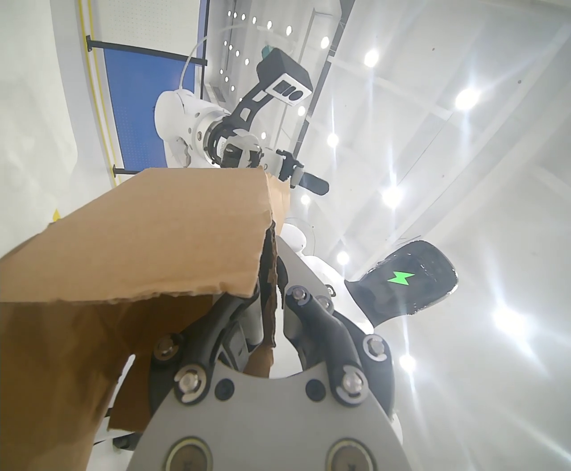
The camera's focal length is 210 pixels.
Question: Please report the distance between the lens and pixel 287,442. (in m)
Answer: 0.05

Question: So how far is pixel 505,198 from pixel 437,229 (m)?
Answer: 0.91

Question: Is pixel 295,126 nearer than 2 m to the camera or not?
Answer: Nope.

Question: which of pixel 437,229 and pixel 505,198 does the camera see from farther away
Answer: pixel 437,229

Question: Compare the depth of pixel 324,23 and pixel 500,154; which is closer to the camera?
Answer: pixel 500,154

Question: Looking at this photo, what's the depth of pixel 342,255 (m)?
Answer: 5.02

